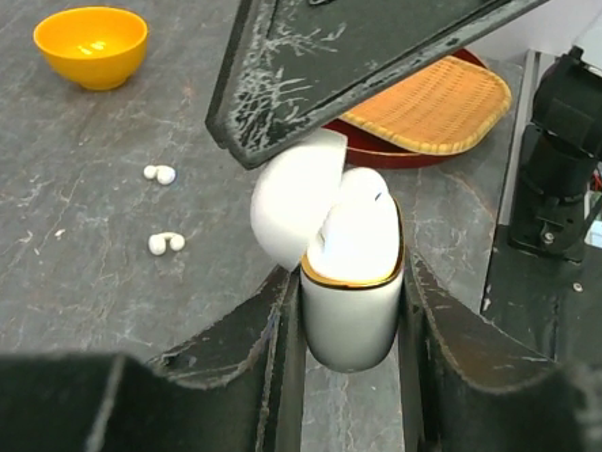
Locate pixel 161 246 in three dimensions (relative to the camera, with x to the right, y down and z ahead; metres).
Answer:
(-0.113, 0.016, 0.450)

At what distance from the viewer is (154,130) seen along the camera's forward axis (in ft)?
1.855

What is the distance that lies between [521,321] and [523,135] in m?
0.255

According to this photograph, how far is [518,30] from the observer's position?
0.722m

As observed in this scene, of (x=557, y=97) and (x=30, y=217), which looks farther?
(x=30, y=217)

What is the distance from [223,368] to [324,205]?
0.148 feet

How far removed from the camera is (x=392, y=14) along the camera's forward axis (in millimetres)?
110

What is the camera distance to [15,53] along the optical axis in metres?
0.651

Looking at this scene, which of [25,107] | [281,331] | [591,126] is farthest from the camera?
[25,107]

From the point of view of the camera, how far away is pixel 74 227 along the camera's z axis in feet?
1.556

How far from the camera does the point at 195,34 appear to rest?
27.82 inches

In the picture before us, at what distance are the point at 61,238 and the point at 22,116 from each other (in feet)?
0.605

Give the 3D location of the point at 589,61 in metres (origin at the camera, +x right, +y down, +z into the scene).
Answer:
(0.241, -0.138, 0.413)

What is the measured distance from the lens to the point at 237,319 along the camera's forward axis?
98 millimetres

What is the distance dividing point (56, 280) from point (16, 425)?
0.439 meters

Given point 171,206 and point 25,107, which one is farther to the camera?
point 25,107

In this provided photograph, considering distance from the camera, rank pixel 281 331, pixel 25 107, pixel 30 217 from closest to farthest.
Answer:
pixel 281 331
pixel 30 217
pixel 25 107

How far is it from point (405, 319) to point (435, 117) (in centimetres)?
50.8

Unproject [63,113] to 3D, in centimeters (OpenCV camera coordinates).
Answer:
(-24.7, -11.9, 57.9)

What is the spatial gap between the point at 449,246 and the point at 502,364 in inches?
16.55

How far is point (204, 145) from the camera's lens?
0.554 metres

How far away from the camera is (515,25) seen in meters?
0.720

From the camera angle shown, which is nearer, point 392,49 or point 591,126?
point 392,49
